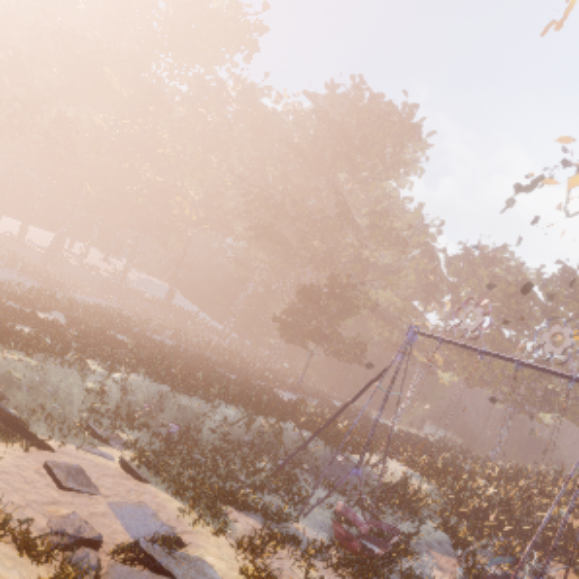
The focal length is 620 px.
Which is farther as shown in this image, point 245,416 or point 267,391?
point 267,391

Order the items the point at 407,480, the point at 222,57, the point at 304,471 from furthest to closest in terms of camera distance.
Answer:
1. the point at 222,57
2. the point at 407,480
3. the point at 304,471

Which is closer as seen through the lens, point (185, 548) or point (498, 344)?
point (185, 548)

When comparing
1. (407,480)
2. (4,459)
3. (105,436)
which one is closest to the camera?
(4,459)

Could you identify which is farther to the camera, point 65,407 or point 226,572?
point 65,407

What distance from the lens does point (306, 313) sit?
43.0 metres

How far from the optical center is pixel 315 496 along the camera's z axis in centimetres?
1990

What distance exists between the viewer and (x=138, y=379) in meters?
22.9

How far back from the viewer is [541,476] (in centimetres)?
3057

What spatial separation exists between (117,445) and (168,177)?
56.4 m

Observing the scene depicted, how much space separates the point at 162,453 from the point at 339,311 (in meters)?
26.1

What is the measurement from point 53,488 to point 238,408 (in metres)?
13.7

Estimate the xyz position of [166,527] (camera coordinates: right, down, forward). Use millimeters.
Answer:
(-2491, 4814, 11940)

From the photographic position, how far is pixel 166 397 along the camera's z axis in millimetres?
23207

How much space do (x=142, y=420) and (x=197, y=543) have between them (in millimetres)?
8144

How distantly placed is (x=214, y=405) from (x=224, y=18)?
57.0 meters

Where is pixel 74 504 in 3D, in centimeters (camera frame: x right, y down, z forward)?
(-419, 421, 1156)

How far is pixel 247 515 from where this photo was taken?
15.1 metres

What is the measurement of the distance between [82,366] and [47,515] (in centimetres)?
1087

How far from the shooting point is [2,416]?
13.9m

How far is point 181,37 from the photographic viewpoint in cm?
6595

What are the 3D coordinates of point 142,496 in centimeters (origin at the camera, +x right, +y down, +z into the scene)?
(-333, 472, 1350)

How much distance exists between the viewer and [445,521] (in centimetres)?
2280
